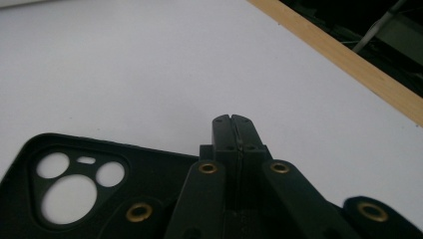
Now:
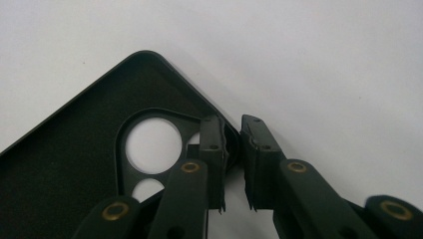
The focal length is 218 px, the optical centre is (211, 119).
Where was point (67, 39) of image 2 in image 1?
[62, 96]
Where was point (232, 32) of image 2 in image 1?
[191, 113]
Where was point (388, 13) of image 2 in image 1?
[296, 119]
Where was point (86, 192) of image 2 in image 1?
[40, 224]
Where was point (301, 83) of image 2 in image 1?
hidden
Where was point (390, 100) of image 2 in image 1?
hidden
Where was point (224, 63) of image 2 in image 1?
[181, 134]
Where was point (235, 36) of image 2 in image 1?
[192, 117]
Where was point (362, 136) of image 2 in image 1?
hidden
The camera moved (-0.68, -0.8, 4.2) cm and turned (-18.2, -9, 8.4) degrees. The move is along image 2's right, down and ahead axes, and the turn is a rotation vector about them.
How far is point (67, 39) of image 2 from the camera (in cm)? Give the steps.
Match in image 1: (62, 96)
Lens distortion: small
Corrected for the turn = (62, 96) rotated by (18.2, 9, -8.4) degrees = (93, 47)
Parallax in x = 93 − 67 = 26 px
Pixels from centre = 93 − 211 = -118 px
Depth = (focal length × move right − pixels from centre × move ahead) / parallax = (218 × (-0.68) − (-118) × 4.2) / 26 = (-148.24 − (-495.6)) / 26 = 347.36 / 26 = 13.4 cm
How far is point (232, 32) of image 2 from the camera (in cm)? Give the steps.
Match in image 1: (191, 113)
Lens distortion: small
Corrected for the turn = (191, 113) rotated by (18.2, 9, -8.4) degrees = (219, 41)
Parallax in x = 219 − 232 = -13 px
Pixels from centre = 219 − 211 = 8 px
Depth = (focal length × move right − pixels from centre × move ahead) / parallax = (218 × (-0.68) − 8 × 4.2) / (-13) = (-148.24 − 33.6) / (-13) = -181.84 / (-13) = 14.0 cm
